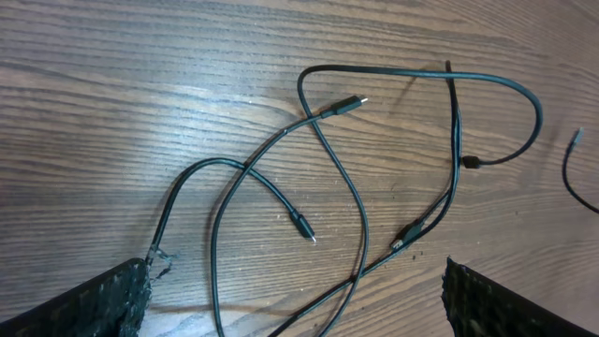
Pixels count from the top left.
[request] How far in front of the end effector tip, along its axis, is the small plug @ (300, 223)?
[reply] Looks like 5.5 inches.
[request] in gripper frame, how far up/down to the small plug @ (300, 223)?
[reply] You'd move 3.3 inches down.
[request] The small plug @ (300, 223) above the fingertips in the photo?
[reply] Yes.
